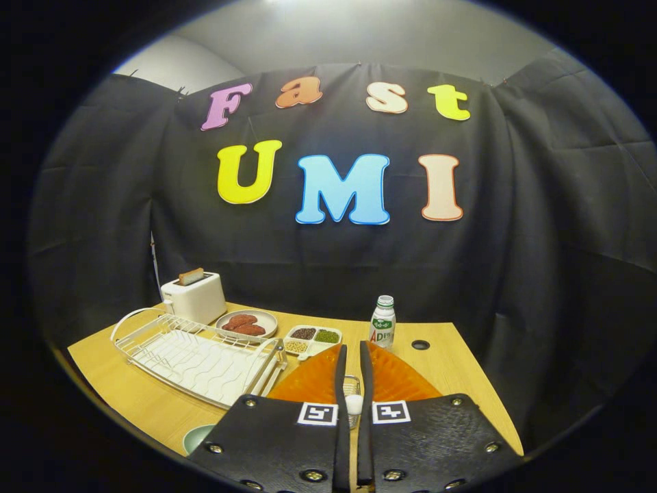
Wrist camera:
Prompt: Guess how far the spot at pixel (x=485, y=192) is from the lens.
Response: 67.6 centimeters

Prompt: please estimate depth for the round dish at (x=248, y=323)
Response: 64.1 centimeters

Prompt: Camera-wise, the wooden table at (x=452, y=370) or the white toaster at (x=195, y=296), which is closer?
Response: the wooden table

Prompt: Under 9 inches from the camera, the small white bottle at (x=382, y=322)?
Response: no

